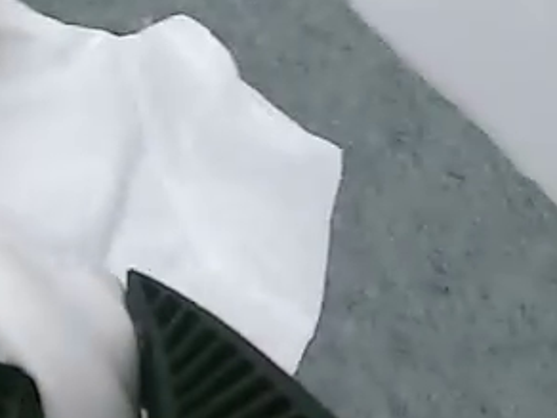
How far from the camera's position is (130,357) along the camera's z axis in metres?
0.122

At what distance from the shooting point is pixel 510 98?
46.4 cm

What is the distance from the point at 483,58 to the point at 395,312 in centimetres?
15.1

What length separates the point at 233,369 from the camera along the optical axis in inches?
4.37

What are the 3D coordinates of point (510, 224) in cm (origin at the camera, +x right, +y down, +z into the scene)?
(11.5, 0.7, 45.4)

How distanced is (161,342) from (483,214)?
13.68 inches

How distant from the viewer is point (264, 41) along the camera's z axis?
1.318 ft

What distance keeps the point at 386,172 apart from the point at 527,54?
0.325ft

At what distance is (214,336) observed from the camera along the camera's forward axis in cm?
11.7

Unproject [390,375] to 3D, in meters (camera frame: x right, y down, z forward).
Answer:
(0.045, 0.068, 0.369)

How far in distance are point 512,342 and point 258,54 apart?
6.97 inches

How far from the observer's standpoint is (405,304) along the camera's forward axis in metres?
0.389

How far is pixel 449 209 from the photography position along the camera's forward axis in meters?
0.431

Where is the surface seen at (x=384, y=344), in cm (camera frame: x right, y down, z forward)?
(4.3, 5.6, 37.3)

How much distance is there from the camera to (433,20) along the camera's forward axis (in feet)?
1.475

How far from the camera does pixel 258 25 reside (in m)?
0.404

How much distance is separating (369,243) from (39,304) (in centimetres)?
28.4
